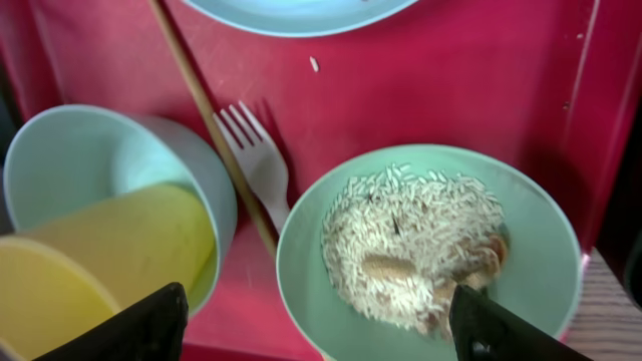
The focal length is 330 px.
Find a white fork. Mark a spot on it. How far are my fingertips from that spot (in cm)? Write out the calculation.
Where the fingertips would meet: pixel (317, 299), depth ≈ 9.5 cm
White fork: pixel (263, 172), depth ≈ 17.8 cm
Forward = object depth − fingertip depth = 17.8 − 9.5 = 8.3 cm
Right of the fingertips ≈ -3.0 cm
Down from the fingertips ≈ -3.9 cm
Straight-line distance = √(forward² + right² + down²) = √(8.3² + (-3.0)² + (-3.9)²) = 9.6 cm
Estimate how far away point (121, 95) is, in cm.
18.7
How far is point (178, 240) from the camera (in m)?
0.155
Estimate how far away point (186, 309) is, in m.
0.096
